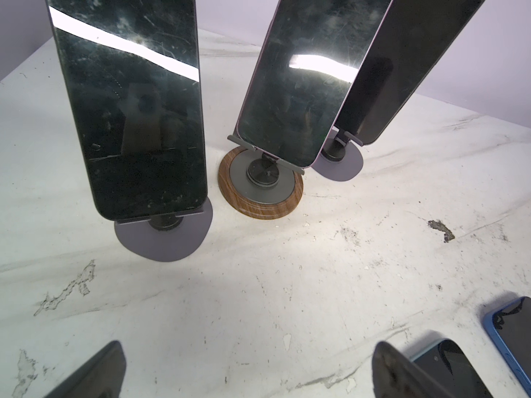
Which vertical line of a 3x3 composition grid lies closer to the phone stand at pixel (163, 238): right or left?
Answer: left
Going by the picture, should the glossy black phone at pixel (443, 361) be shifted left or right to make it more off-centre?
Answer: right
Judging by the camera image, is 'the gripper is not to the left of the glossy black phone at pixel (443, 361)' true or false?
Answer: false
